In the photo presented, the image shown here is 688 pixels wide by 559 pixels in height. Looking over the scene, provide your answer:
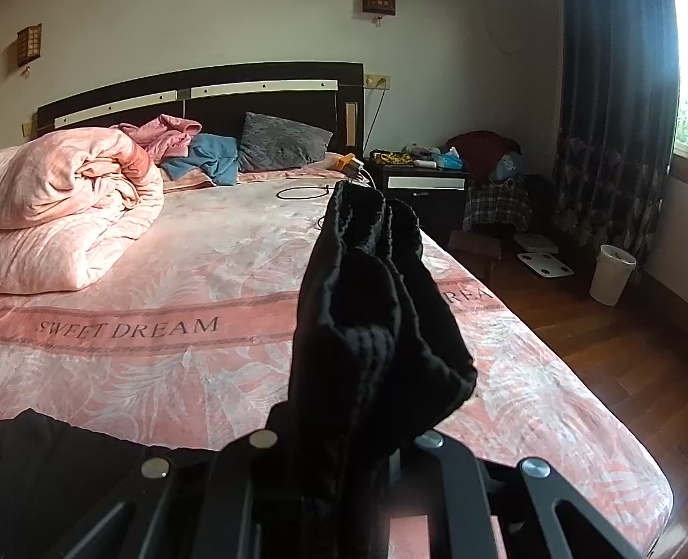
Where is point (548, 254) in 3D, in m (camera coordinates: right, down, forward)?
(1.369, -0.177, 2.062)

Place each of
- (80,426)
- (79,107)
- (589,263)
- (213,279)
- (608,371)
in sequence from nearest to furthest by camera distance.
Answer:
1. (80,426)
2. (213,279)
3. (608,371)
4. (79,107)
5. (589,263)

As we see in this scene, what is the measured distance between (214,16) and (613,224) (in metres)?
2.670

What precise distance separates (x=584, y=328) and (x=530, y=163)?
146.2 cm

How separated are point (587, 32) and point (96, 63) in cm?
307.6

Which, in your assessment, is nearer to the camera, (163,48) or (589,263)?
(163,48)

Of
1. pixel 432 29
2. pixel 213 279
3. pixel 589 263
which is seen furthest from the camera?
pixel 589 263

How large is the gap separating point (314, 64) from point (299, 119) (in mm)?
337

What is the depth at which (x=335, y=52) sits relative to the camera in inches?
66.21

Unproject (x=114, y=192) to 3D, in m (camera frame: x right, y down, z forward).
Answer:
(-0.657, -0.251, 0.827)

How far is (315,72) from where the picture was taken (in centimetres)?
169.1

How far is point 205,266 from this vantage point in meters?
0.765

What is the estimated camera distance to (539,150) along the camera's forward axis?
2.245 metres

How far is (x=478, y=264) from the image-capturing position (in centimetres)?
157.3

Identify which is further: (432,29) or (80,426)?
(432,29)

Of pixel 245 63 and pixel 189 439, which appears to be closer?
pixel 189 439

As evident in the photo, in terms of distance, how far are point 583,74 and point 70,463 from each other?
2.906m

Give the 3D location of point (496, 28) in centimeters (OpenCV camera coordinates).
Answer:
(102.3, -170.2, 175.9)

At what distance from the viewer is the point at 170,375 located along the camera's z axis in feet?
1.506

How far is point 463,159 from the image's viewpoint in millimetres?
1893

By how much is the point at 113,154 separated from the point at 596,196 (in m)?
2.544

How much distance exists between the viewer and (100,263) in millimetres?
722

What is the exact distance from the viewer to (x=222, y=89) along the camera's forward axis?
5.252 ft
